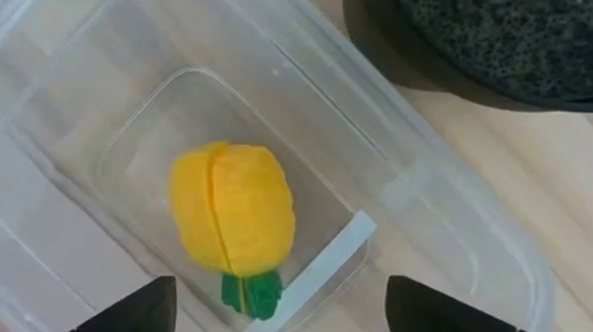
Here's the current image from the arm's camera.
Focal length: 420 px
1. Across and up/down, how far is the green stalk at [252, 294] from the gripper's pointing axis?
1 cm left and 4 cm down.
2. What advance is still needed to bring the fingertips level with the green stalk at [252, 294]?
6 cm.
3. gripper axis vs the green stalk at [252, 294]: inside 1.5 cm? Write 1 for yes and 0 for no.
0
